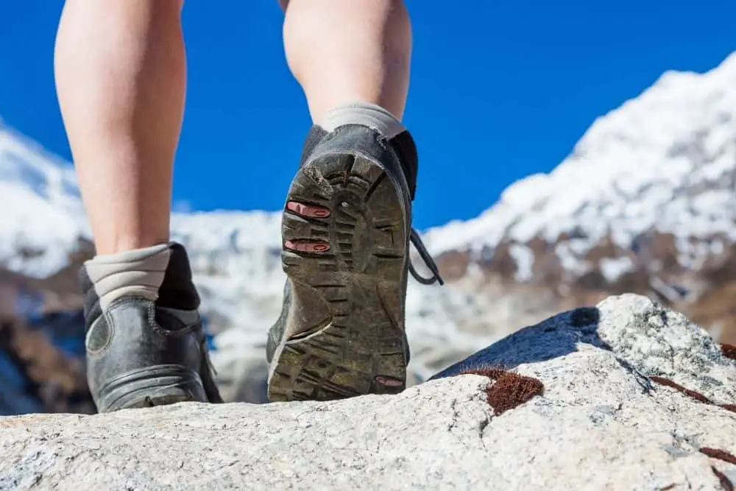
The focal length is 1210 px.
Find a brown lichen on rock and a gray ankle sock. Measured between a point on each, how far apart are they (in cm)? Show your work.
Brown lichen on rock: pixel (508, 388), depth ≈ 97.4 cm
Gray ankle sock: pixel (363, 118), depth ≈ 104.2 cm
Gap across the image ≈ 25.2 cm
Depth gap = 104.2 - 97.4 = 6.8 cm
Distance = sqrt(gap across the image^2 + depth gap^2) = sqrt(25.2^2 + 6.8^2) = 26.1 cm
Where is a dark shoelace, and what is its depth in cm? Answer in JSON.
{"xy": [426, 261], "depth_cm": 124.7}
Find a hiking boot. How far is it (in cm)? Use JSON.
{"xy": [346, 268], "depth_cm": 102.6}
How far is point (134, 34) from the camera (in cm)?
115.4
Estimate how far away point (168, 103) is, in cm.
118.1
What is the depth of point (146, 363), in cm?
113.8
